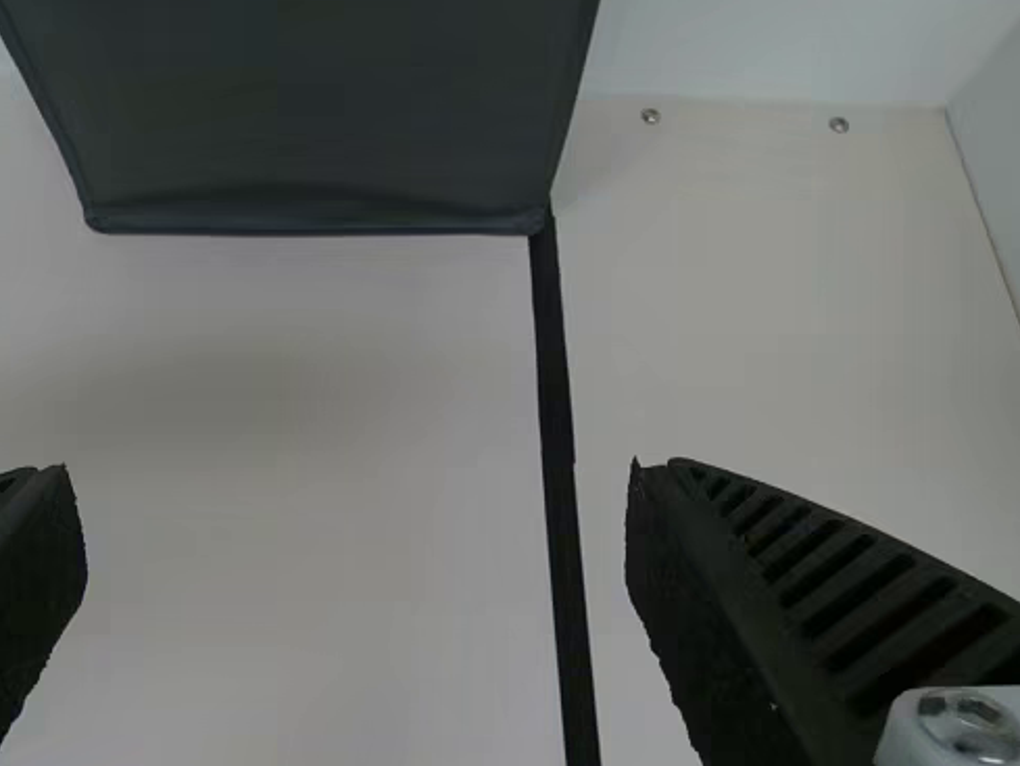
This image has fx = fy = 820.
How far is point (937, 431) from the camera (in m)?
0.495
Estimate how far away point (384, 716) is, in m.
0.409
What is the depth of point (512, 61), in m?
0.414
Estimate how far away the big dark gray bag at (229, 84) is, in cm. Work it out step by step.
Physical size ≈ 28.8 cm
Edges: (28, 84), (578, 84)
Size in the image = 578 − 28 = 550 px
Distance from the camera = focal length × physical size / size in the image = 820 × 28.8 / 550 = 42.9 cm
